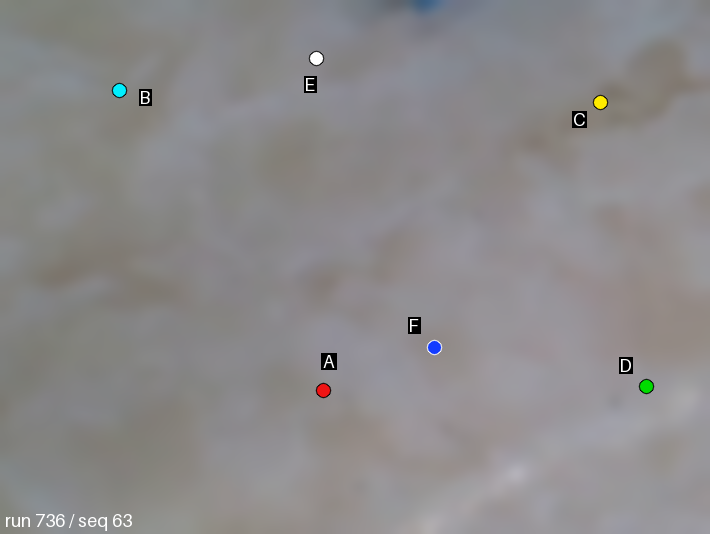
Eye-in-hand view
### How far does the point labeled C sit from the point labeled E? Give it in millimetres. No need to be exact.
108 millimeters

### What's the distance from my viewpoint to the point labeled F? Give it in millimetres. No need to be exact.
333 millimeters

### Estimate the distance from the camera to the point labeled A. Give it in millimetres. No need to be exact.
327 millimeters

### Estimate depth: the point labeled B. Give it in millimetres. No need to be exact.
362 millimeters

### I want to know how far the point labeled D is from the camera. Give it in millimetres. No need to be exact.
330 millimeters

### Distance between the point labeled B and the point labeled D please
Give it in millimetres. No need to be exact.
221 millimeters

